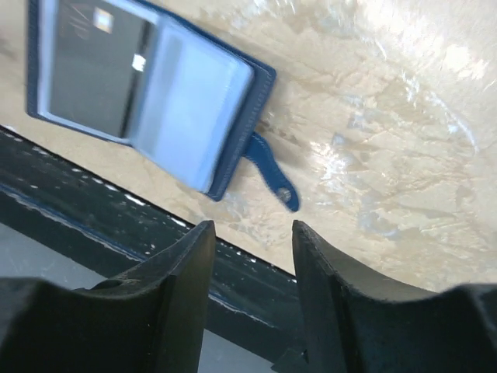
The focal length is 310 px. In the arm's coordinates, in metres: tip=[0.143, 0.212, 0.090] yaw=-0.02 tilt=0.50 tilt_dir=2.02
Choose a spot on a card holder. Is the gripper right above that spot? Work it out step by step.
Card holder: pixel (237, 141)
Spot straight below the gripper: (277, 175)
Gap right in the picture ≈ -0.026 m
Gap up in the picture ≈ 0.023 m
Picture right, in the arm's axes = (cos(yaw), sin(yaw)) = (cos(-0.02), sin(-0.02)) = (1.000, -0.020)
Picture up, in the arm's axes = (-sin(yaw), cos(yaw)) = (0.020, 1.000)
Move = gap right × picture right + gap up × picture up = -0.026 × (1.000, -0.020) + 0.023 × (0.020, 1.000) = (-0.026, 0.024) m
Target = tip + move = (0.143, 0.212) + (-0.026, 0.024) = (0.117, 0.236) m
Length of the move = √((-0.026)² + 0.024²) = 0.035 m
Lined up (within 0.02 m)? 0.035 ≥ 0.02, so no
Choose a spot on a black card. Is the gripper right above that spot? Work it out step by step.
Black card: pixel (102, 39)
Spot straight below the gripper: (277, 175)
Gap right in the picture ≈ -0.111 m
Gap up in the picture ≈ 0.086 m
Picture right, in the arm's axes = (cos(yaw), sin(yaw)) = (cos(-0.02), sin(-0.02)) = (1.000, -0.020)
Picture up, in the arm's axes = (-sin(yaw), cos(yaw)) = (0.020, 1.000)
Move = gap right × picture right + gap up × picture up = -0.111 × (1.000, -0.020) + 0.086 × (0.020, 1.000) = (-0.109, 0.088) m
Target = tip + move = (0.143, 0.212) + (-0.109, 0.088) = (0.034, 0.300) m
Length of the move = √((-0.109)² + 0.088²) = 0.140 m
Lined up (within 0.02 m)? 0.140 ≥ 0.02, so no
